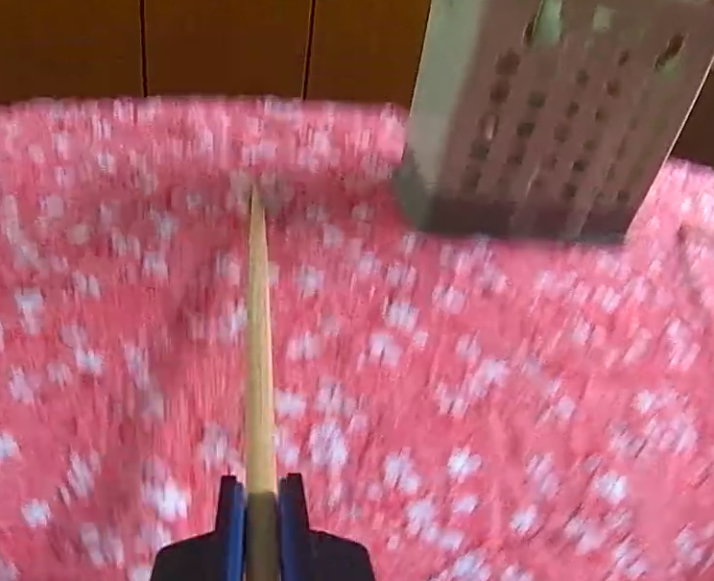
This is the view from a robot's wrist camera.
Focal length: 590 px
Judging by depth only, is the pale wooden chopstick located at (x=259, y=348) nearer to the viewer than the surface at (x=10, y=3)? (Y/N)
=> Y
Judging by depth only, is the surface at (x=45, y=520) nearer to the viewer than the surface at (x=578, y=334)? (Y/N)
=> Y
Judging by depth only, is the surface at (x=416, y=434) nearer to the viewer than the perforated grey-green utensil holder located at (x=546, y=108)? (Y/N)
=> Y
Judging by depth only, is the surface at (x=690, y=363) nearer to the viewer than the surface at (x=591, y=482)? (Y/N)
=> N
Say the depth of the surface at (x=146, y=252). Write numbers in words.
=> twenty-three centimetres
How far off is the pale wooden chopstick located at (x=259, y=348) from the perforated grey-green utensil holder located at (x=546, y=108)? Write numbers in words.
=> sixteen centimetres
